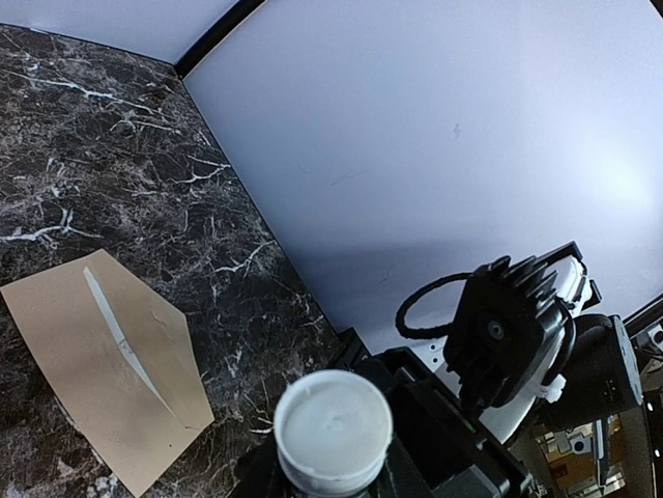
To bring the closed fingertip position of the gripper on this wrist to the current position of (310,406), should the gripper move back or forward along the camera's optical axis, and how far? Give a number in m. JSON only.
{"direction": "back", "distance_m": 0.031}

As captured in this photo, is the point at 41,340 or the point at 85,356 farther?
the point at 85,356

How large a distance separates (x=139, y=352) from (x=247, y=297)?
0.216m

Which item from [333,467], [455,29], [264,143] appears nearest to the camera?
[333,467]

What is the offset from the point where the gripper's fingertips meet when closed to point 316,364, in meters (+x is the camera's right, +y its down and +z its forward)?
(-0.013, 0.133, 0.470)

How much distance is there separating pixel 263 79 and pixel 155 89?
23.3 cm

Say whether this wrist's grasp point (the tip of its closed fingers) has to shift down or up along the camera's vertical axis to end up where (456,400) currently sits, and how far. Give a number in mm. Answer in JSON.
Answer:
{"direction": "down", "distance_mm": 20}

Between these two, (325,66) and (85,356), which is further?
(325,66)

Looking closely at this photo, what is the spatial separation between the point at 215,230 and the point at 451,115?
45.7cm

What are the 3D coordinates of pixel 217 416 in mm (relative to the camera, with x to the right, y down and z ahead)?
(-118, 185, 355)

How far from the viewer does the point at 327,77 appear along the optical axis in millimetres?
653

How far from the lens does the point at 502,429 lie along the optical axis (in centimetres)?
16.2

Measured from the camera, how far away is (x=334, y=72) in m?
0.646

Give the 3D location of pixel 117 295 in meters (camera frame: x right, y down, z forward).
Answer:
(-0.212, 0.046, 0.324)

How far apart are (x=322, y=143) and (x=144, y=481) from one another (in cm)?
62.7

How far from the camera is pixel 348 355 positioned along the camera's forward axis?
0.654m

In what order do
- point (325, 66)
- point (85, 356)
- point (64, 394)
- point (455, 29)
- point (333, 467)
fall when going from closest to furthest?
1. point (333, 467)
2. point (64, 394)
3. point (85, 356)
4. point (455, 29)
5. point (325, 66)

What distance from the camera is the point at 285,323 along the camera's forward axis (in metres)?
0.557

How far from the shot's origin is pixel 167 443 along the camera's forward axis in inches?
11.16

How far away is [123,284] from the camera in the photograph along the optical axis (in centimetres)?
33.8

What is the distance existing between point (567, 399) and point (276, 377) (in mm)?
384

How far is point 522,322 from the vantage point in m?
0.110

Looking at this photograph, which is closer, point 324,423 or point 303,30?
point 324,423

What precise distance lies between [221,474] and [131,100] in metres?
0.611

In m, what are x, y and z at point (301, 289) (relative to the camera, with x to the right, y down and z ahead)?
(-0.039, 0.073, 0.656)

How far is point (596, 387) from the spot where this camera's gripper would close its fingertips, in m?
0.158

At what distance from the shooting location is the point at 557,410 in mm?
163
